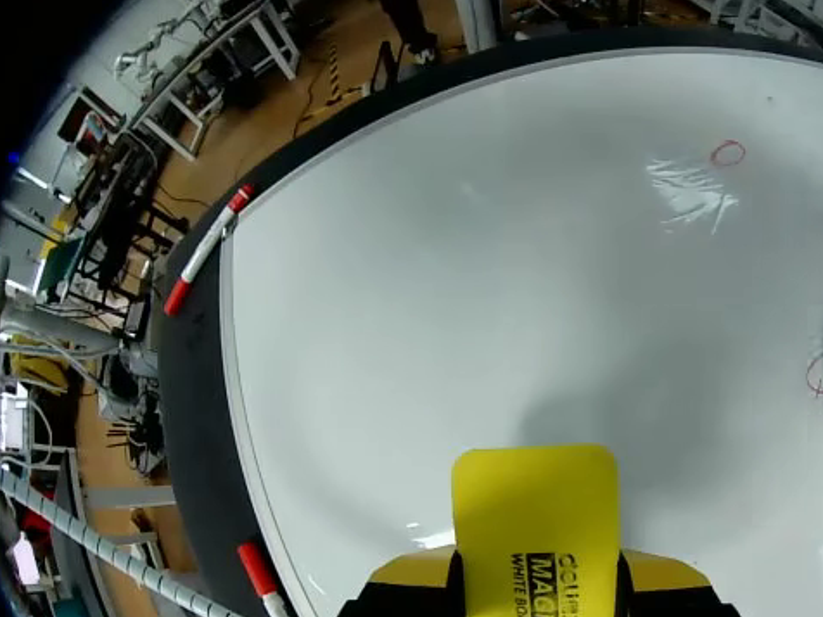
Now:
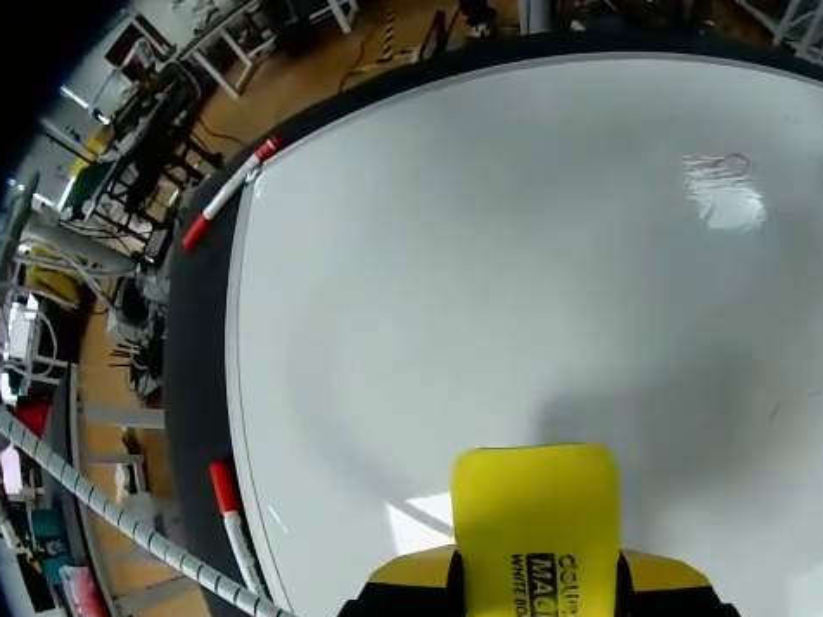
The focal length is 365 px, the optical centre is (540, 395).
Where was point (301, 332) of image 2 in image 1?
[304, 380]
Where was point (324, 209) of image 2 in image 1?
[306, 254]
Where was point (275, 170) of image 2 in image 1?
[250, 221]
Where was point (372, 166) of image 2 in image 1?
[348, 205]
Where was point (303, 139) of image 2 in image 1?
[272, 186]
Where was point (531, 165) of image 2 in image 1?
[507, 182]
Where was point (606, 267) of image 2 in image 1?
[597, 272]
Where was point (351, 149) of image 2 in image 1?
[324, 190]
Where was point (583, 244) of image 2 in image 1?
[572, 254]
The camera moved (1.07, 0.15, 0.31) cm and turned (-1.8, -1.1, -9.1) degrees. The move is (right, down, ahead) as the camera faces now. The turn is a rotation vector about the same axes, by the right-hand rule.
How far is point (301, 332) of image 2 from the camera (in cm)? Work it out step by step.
Same point in image 1: (304, 380)
Lens distortion: too large to triangulate
Depth ≈ 19.3 cm
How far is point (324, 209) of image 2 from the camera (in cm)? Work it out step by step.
Same point in image 1: (306, 254)
Lens distortion: too large to triangulate
Depth ≈ 20.3 cm
